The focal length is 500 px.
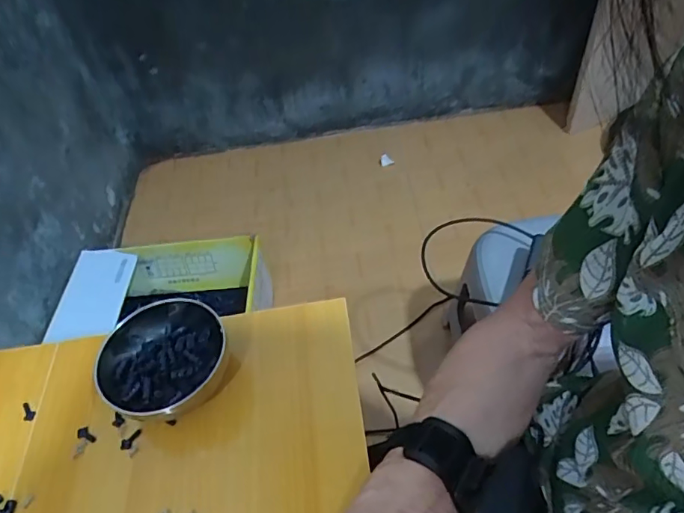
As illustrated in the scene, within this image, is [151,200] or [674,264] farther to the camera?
[151,200]

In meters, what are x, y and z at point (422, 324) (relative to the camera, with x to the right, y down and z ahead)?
(0.170, 0.144, 1.054)

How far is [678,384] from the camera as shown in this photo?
0.803 feet

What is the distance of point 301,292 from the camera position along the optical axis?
1.184 m

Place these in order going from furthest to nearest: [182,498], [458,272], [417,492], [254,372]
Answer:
[458,272]
[254,372]
[182,498]
[417,492]

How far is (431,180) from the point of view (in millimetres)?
1423

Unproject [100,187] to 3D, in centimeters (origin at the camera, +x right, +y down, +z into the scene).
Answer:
(-65.6, -18.8, 136.0)

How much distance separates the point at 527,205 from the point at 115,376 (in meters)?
1.269

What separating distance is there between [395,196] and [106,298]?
0.773m

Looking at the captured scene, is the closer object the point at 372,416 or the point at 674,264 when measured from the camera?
the point at 674,264

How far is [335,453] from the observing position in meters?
0.406

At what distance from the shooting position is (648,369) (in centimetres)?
26.6

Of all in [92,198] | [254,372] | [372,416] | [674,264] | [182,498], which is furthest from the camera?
[92,198]

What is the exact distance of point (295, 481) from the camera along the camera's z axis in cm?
39.6

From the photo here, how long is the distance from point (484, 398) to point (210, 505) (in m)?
0.230

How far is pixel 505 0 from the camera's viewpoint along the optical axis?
4.078 ft

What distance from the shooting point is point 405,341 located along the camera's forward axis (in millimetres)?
1048

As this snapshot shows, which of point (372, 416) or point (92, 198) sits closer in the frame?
point (372, 416)

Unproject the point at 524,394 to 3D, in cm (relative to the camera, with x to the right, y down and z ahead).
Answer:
(13.8, 10.5, 37.9)

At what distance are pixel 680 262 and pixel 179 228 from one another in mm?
1327

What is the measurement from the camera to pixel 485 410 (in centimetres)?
36.5

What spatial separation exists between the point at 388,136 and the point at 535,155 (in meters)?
0.424

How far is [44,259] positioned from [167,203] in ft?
1.303
